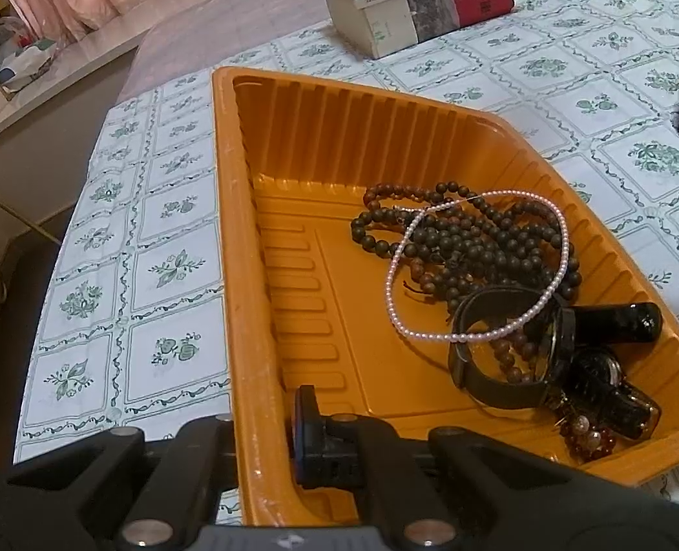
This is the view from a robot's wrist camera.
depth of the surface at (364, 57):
56 centimetres.
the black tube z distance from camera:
18 centimetres.
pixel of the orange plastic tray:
(367, 127)
